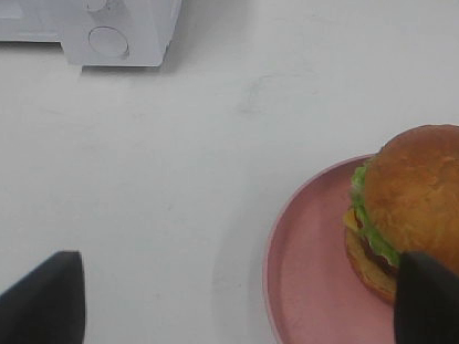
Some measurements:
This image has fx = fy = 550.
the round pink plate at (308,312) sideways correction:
0.049 m to the right
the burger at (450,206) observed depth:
0.306 m
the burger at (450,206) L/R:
right
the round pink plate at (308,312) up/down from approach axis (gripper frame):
0.164 m down
